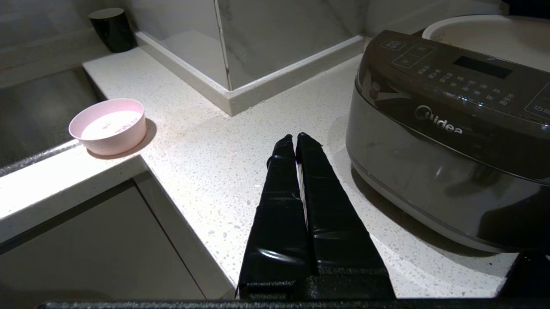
Of the two, the rice cooker and the pale pink bowl, the farther is the pale pink bowl.
The pale pink bowl is approximately 11.8 cm in width.
